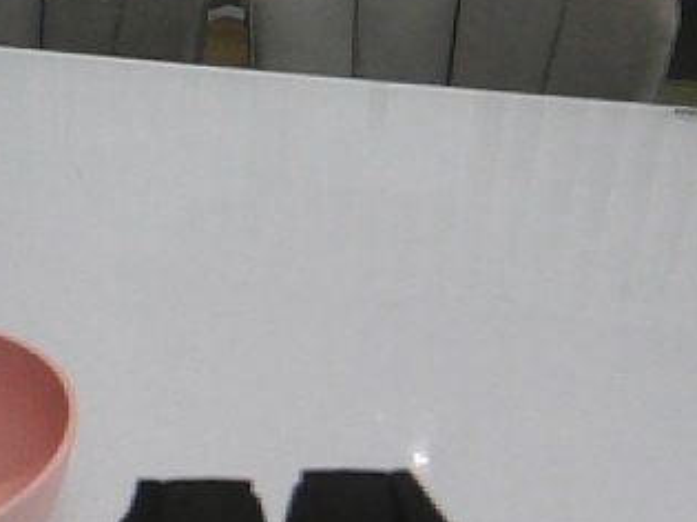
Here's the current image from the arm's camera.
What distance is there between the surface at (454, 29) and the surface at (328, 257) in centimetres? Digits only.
80.0
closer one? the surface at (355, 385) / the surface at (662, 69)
surface at (355, 385)
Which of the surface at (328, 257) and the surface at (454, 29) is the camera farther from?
surface at (454, 29)
